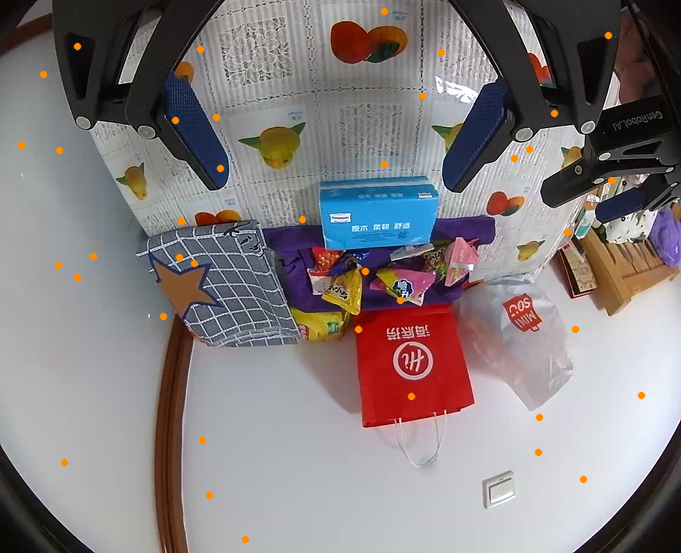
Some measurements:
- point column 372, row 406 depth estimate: 431 mm.
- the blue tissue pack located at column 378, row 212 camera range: 322 mm.
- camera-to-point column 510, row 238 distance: 443 mm.
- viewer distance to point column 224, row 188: 348 mm.
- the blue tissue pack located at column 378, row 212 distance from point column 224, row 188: 221 mm.
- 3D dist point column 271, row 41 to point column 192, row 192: 247 mm.
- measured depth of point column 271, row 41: 200 mm.
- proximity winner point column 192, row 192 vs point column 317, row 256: Point column 192, row 192.
